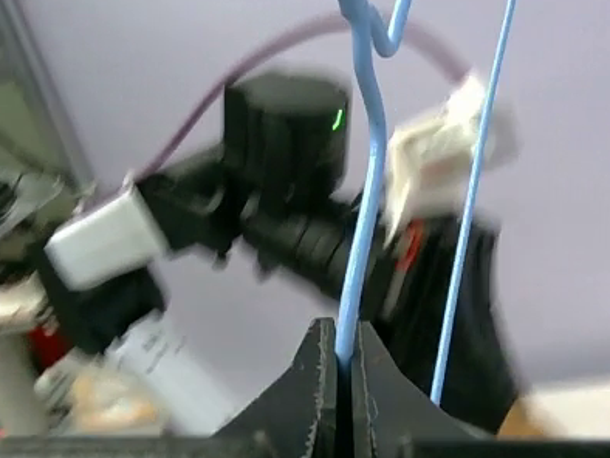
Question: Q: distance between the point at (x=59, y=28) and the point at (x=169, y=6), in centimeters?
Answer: 14.4 cm

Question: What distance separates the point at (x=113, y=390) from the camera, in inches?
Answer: 37.5 in

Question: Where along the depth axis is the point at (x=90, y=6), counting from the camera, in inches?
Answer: 29.4 in

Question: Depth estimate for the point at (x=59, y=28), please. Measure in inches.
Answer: 30.1 in

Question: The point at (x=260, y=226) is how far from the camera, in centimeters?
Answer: 35.2 cm

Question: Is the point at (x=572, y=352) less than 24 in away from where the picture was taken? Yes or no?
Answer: no

